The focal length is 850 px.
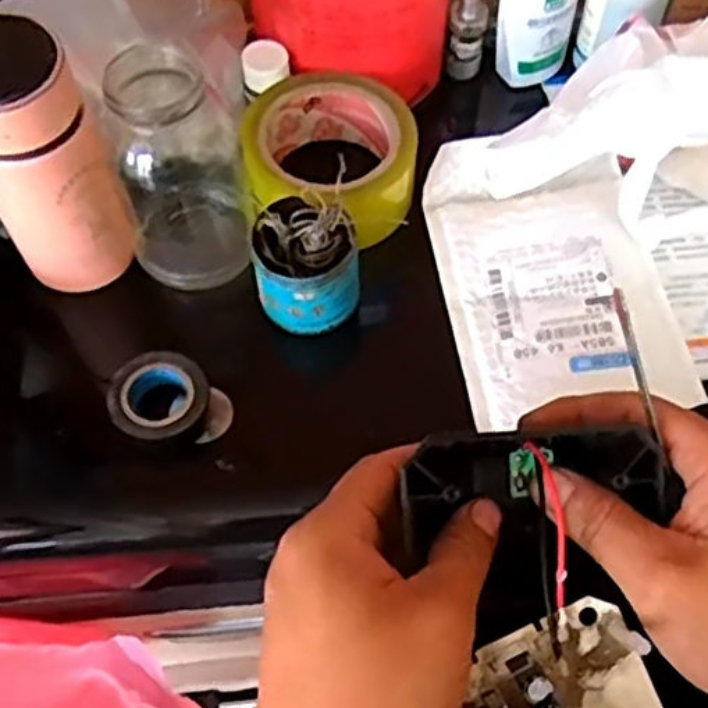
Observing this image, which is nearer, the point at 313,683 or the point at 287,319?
the point at 313,683

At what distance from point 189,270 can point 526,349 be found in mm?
197

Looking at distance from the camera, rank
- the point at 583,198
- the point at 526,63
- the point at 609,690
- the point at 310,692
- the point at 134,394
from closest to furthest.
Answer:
1. the point at 310,692
2. the point at 609,690
3. the point at 134,394
4. the point at 583,198
5. the point at 526,63

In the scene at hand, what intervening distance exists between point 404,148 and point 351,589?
1.063 ft

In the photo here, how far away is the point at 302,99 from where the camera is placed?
0.55 m

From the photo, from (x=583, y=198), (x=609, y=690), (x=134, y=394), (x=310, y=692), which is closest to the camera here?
(x=310, y=692)

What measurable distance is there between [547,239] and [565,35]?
160mm

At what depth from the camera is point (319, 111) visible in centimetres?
55.8

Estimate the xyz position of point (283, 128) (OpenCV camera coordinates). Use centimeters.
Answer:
(-4.3, -13.9, 55.3)

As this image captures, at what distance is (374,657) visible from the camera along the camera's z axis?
25.0 centimetres

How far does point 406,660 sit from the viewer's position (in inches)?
9.88

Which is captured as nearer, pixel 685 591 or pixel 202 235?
pixel 685 591

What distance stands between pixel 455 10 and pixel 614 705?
0.45 metres

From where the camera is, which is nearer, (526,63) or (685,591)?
(685,591)

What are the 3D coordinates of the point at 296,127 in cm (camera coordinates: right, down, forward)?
(-3.5, -14.2, 56.1)

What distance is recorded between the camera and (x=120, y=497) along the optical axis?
1.03 meters

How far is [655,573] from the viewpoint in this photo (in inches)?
10.43

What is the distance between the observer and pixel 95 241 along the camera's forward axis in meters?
0.49

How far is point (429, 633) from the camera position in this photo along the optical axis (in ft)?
0.84

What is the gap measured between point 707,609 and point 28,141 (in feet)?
1.20

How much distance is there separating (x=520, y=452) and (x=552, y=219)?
240mm

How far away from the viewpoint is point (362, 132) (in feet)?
1.84

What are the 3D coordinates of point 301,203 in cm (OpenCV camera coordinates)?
(-2.7, -7.8, 46.2)
